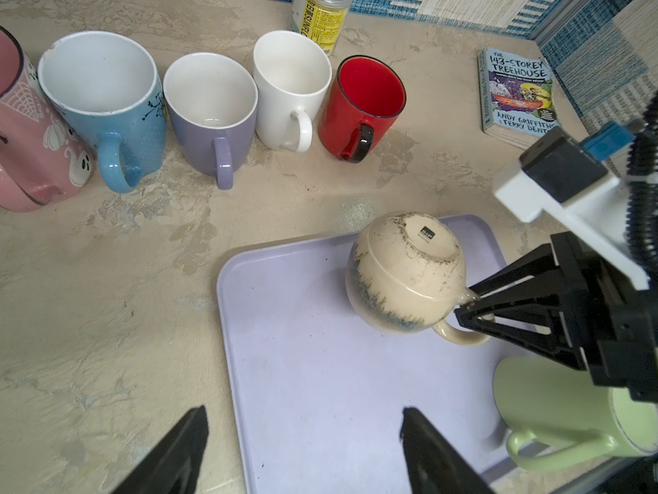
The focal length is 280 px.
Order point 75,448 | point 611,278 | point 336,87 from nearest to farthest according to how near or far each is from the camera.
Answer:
1. point 611,278
2. point 75,448
3. point 336,87

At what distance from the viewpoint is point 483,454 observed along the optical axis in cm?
31.9

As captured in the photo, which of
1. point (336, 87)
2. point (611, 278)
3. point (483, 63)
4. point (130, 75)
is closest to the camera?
point (611, 278)

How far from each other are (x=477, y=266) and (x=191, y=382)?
374 mm

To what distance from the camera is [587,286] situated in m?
0.19

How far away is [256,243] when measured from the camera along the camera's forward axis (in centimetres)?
30.7

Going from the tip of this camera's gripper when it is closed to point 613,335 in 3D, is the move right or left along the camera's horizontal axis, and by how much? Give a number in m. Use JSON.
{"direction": "right", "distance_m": 0.168}

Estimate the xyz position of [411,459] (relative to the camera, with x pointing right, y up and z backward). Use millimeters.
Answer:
(25, -60, -89)

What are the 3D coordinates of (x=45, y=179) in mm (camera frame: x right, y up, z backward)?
(-249, 55, -218)

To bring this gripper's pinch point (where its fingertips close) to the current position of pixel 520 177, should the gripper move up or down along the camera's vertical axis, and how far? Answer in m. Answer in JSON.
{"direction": "up", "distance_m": 0.087}

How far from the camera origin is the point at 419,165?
43.1 cm

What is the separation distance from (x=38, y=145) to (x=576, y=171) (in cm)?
36.7

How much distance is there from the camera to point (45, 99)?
189 mm

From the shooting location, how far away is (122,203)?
27.1 cm

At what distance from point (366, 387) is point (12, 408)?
304 mm

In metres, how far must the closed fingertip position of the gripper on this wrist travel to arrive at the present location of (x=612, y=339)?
0.18

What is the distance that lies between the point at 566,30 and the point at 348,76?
673mm

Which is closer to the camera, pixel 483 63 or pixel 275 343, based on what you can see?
pixel 275 343

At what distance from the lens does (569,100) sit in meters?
0.68

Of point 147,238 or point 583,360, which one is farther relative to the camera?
point 147,238

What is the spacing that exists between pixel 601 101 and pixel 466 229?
52.5 cm

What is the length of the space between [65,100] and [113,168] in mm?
78

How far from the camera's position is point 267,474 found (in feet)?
0.80

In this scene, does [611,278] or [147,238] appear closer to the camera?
[611,278]

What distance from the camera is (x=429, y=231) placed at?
0.24 metres

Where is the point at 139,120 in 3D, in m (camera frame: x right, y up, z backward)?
(-0.158, 0.098, -0.213)

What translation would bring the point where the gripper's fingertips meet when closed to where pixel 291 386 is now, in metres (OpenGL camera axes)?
(-0.029, -0.079, -0.177)
